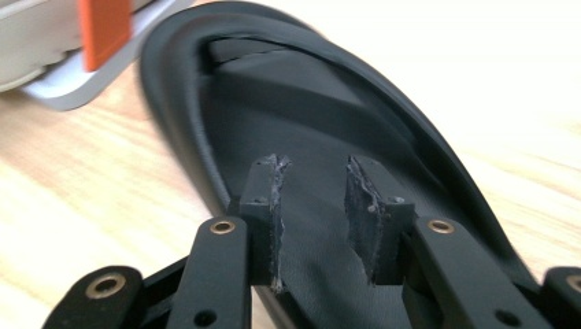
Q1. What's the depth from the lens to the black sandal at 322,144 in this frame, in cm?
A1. Around 16.4 cm.

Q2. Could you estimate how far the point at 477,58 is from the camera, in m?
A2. Around 0.190 m.

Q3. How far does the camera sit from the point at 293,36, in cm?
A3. Around 19.0 cm.

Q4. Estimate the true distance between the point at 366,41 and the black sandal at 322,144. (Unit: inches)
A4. Around 3.6 in.

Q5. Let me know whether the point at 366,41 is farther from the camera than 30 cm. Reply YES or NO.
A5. NO.

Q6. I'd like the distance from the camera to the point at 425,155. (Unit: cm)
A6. Around 14.8 cm.

